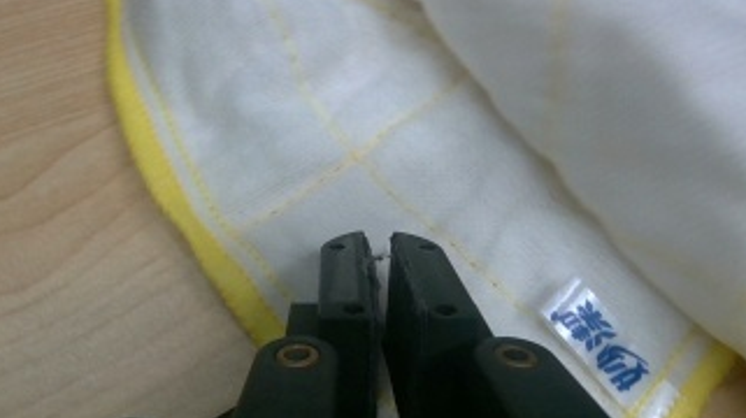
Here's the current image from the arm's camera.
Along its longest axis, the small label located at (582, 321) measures 2.4 cm.
